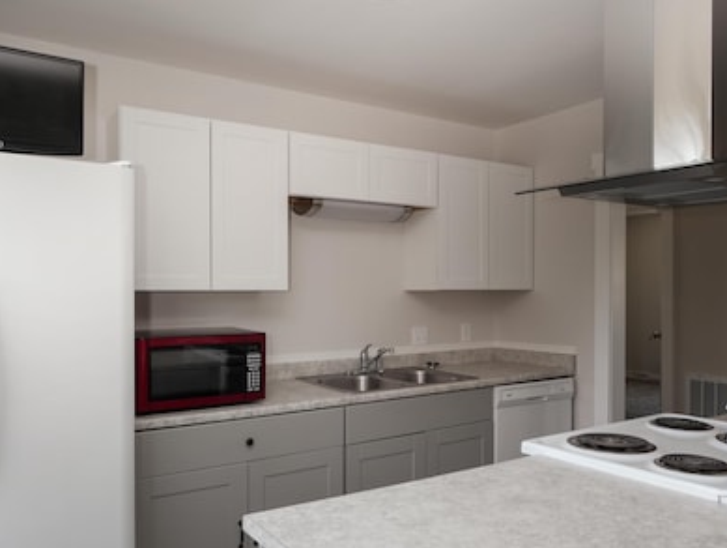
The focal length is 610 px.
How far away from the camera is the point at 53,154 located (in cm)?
216

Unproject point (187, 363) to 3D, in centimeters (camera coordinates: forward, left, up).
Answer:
(248, 72, -37)

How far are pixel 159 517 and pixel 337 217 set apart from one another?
1.79 metres

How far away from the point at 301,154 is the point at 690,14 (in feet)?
5.95

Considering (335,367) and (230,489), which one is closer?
(230,489)

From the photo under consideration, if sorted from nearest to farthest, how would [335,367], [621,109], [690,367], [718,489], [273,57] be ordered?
[718,489] → [621,109] → [273,57] → [335,367] → [690,367]

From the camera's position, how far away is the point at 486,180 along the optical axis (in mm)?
3717

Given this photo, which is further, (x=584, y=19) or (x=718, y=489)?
(x=584, y=19)

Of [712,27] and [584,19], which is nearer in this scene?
[712,27]

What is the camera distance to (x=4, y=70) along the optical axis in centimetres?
211

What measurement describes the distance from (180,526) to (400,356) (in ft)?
5.70

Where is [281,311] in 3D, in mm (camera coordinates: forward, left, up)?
(3264, 444, -204)

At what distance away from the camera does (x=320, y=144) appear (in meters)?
3.07

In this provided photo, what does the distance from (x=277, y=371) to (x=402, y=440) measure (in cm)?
77

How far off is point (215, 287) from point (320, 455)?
88cm

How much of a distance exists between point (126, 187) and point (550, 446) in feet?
5.00

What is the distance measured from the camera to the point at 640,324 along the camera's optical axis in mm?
7558

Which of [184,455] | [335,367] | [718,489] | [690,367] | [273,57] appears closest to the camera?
[718,489]

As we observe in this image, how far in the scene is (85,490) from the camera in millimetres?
1820

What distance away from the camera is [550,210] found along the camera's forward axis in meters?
3.86

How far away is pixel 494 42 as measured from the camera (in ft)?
8.98

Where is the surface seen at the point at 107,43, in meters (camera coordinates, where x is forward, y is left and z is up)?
(2.69, 1.12, 1.00)

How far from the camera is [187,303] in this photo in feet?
9.71
